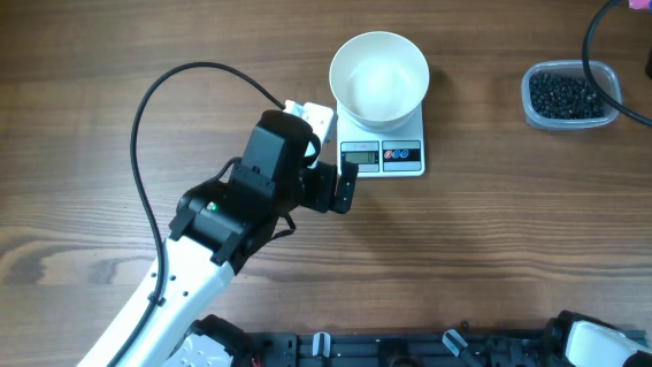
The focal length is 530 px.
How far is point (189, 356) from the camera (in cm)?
62.8
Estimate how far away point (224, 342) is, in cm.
67.6
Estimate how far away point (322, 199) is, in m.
0.66
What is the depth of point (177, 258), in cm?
47.2
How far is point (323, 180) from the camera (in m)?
0.65
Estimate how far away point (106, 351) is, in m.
0.43
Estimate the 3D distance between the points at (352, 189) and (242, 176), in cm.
16.6
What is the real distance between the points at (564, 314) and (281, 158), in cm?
45.8
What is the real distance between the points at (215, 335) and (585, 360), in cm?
46.0
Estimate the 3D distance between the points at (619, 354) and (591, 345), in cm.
7.9
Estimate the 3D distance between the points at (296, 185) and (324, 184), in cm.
5.2
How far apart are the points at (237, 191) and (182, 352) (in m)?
0.23
